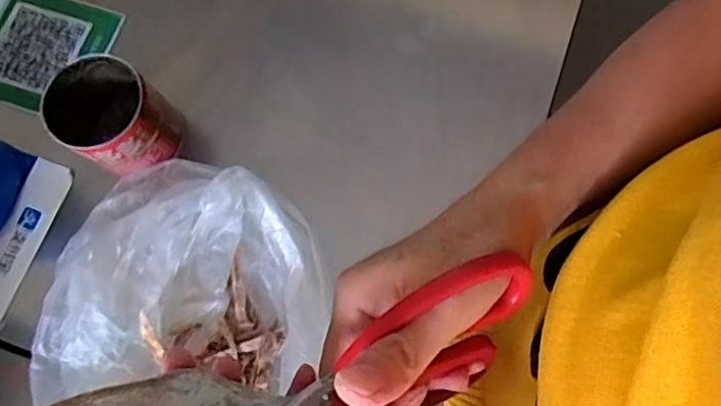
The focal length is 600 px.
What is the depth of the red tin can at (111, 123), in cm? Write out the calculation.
Edge pixels: (64, 66), (165, 161)
Physical size ≈ 9.5 cm
Size in the image = √((165 - 64)² + (161 - 66)²) = 139 px
Distance = focal length · physical size / size in the image = 600 · 9.5 / 139 = 41.0 cm
